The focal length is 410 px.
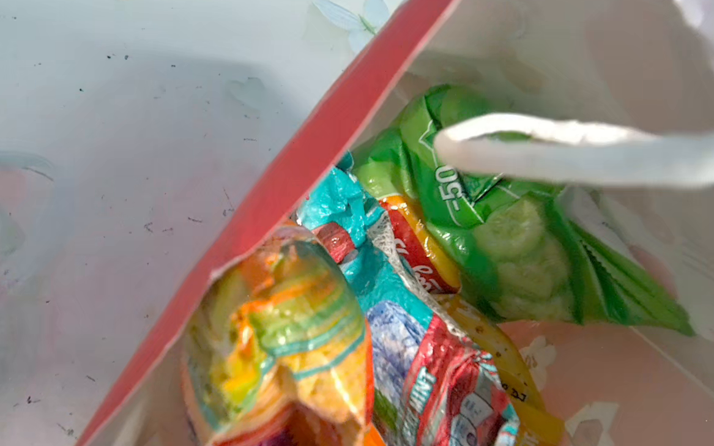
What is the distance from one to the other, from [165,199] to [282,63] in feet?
0.585

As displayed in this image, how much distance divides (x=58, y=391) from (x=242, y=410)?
0.698 feet

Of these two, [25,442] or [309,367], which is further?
[25,442]

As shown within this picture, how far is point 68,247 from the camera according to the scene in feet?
0.813

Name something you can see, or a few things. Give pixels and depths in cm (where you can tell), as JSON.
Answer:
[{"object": "white cord handle", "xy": [589, 148]}, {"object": "teal packet", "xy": [436, 390]}, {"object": "yellow bag", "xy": [525, 396]}, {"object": "green chip bag", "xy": [513, 225], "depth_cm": 21.7}]

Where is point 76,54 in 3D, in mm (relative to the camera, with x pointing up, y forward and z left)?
(119, 305, 214)

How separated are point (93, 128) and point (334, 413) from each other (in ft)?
0.983

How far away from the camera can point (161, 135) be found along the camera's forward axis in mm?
309

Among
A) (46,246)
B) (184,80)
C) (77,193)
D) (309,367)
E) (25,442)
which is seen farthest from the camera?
(184,80)

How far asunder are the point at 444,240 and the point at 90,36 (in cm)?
30.7

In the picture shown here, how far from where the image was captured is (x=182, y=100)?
13.00 inches

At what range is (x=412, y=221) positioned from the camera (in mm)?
221

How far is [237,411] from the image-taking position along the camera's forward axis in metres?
0.070

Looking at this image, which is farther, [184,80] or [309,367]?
[184,80]

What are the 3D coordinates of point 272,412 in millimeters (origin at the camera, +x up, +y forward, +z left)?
(-32, 73, 16)

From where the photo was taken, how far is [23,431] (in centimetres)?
20.1

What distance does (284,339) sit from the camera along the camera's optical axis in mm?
70

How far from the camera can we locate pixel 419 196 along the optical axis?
217 mm
